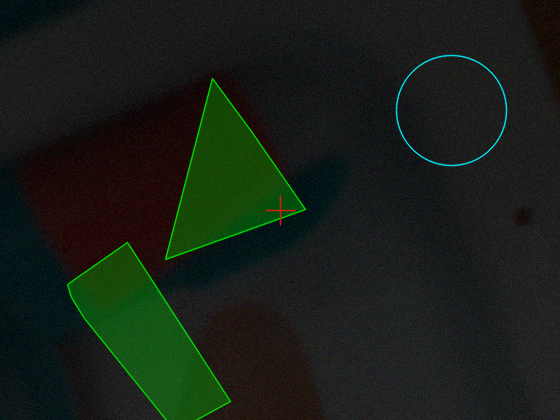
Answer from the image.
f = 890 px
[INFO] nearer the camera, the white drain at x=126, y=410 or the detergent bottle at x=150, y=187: The detergent bottle
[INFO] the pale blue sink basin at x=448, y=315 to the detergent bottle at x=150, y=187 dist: 8 cm
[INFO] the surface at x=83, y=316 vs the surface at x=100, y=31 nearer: The surface at x=100, y=31
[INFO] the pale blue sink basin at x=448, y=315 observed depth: 23 cm
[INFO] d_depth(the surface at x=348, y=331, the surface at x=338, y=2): 7 cm
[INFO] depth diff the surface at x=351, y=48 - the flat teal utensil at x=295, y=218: -6 cm
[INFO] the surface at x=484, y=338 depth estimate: 20 cm
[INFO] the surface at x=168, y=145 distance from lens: 20 cm
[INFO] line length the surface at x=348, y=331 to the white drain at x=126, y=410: 6 cm
